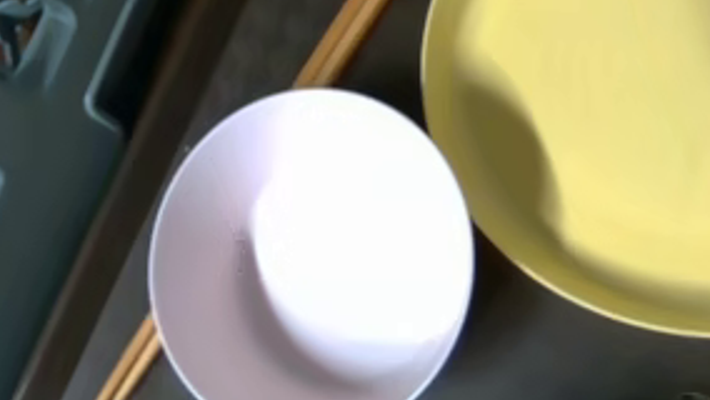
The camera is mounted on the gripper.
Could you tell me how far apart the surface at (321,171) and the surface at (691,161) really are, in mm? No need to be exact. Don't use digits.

One hundred thirty-one millimetres

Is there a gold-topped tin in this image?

No

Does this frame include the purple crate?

No

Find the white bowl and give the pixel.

(313,261)

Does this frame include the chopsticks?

Yes

